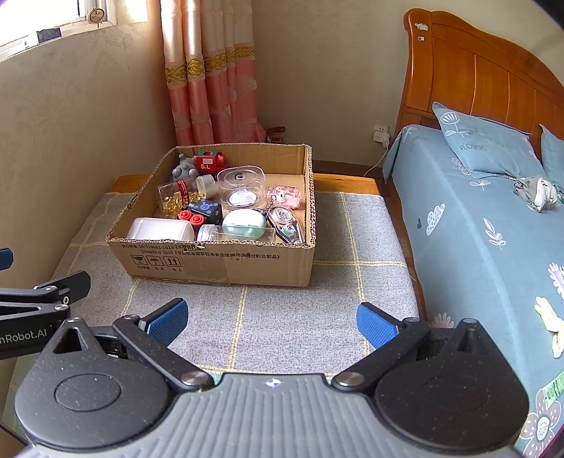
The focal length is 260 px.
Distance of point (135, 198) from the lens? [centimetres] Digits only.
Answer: 33.8
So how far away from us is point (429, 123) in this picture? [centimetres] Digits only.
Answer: 99.5
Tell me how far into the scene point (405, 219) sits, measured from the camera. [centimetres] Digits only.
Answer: 99.5
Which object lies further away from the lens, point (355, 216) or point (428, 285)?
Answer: point (428, 285)
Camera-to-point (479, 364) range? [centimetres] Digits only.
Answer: 5.0
